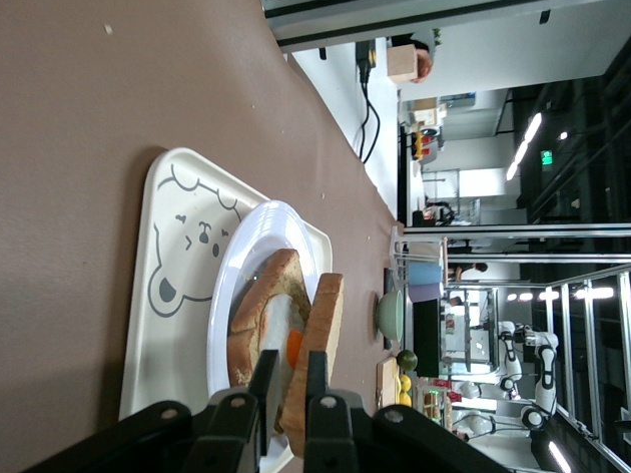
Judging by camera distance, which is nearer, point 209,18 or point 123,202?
point 123,202

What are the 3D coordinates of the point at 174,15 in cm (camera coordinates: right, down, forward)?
(-9.8, -15.4, 27.1)

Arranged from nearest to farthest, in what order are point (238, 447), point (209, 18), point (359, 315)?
point (238, 447), point (209, 18), point (359, 315)

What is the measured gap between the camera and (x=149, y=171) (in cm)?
23.8

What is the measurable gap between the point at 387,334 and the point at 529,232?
0.700 metres

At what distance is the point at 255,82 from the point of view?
384 millimetres

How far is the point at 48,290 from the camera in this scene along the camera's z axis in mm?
181

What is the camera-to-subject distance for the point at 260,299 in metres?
0.315

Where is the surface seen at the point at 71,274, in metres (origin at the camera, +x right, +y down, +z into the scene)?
(-0.122, 0.019, 0.193)

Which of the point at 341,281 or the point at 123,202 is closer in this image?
the point at 123,202

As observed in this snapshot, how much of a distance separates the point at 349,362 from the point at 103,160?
2.000 feet

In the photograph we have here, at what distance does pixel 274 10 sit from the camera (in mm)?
385

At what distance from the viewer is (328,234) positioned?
61.0 centimetres

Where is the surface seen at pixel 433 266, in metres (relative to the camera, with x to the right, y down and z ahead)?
(0.384, 0.097, 1.262)

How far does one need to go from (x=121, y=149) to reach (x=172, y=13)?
114 mm

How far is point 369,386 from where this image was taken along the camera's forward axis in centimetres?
90.0

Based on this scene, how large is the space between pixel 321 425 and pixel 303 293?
278 mm

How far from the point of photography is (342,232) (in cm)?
69.0

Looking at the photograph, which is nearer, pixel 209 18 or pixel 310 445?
pixel 310 445

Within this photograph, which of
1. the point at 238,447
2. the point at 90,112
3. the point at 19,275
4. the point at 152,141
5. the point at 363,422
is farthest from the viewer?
the point at 152,141

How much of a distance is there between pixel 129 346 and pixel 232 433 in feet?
0.497

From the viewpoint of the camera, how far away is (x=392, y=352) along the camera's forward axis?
4.097 ft

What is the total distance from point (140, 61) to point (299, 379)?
8.37 inches
